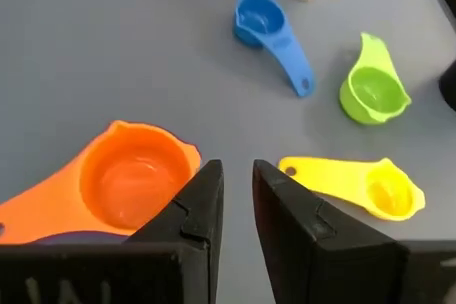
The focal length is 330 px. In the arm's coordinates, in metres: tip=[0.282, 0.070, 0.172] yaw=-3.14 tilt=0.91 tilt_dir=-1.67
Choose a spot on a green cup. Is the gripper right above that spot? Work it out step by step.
Green cup: pixel (374, 98)
Going straight down, the gripper lands at: (200, 263)
Gap right in the picture ≈ 0.194 m
Gap up in the picture ≈ 0.177 m
Picture right, in the arm's axes = (cos(yaw), sin(yaw)) = (cos(-3.14), sin(-3.14)) = (-1.000, -0.002)
Picture up, in the arm's axes = (-sin(yaw), cos(yaw)) = (0.002, -1.000)
Move = gap right × picture right + gap up × picture up = 0.194 × (-1.000, -0.002) + 0.177 × (0.002, -1.000) = (-0.194, -0.177) m
Goal = tip + move = (0.282, 0.070) + (-0.194, -0.177) = (0.088, -0.107) m
Length of the move = √((-0.194)² + (-0.177)²) = 0.263 m
Lined up (within 0.02 m)? 0.263 ≥ 0.02, so no
